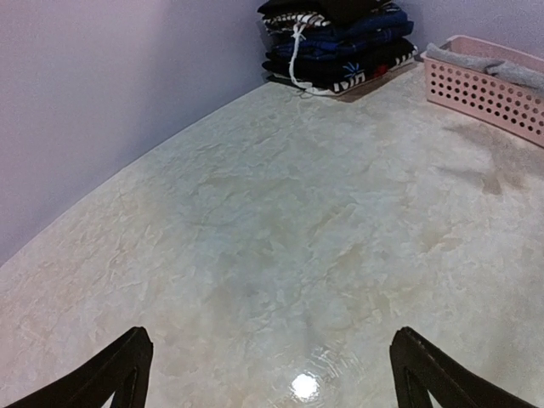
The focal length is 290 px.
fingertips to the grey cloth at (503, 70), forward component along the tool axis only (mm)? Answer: 270
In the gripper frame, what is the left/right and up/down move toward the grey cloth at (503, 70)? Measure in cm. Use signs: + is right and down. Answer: (+32.1, -13.1)
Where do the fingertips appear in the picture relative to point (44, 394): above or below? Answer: above
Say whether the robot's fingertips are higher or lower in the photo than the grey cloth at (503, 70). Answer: lower
